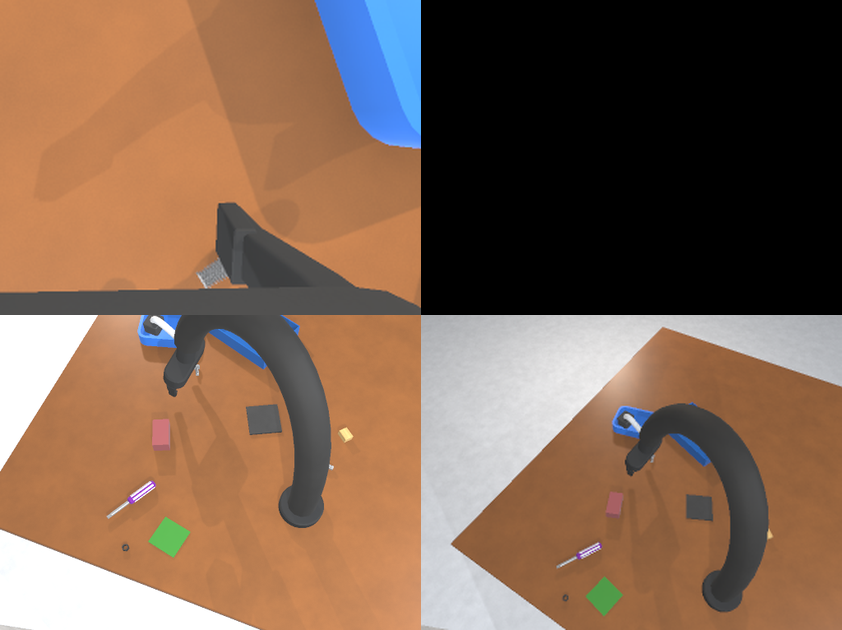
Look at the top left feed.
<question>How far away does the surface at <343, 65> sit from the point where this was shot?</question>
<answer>Estimated at 7.4 inches.</answer>
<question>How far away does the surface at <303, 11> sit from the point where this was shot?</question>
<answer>Estimated at 7.3 inches.</answer>
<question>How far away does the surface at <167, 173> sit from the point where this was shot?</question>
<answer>Estimated at 6.9 inches.</answer>
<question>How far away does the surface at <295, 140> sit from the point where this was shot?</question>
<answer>Estimated at 7.5 inches.</answer>
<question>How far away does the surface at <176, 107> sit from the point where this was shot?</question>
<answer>Estimated at 6.9 inches.</answer>
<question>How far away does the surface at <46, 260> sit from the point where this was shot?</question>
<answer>Estimated at 6.5 inches.</answer>
